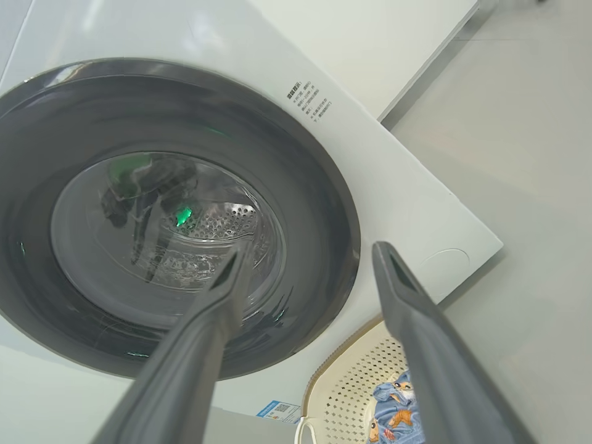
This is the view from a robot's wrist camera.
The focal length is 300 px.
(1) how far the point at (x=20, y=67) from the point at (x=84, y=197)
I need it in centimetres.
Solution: 13.1 cm
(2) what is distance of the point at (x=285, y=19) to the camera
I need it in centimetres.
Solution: 79.5 cm
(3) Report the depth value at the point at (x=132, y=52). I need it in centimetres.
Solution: 27.5 cm
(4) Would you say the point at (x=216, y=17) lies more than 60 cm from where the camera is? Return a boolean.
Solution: false
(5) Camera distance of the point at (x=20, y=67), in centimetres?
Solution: 26.5 cm
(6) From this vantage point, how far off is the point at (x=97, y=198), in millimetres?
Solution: 342 mm
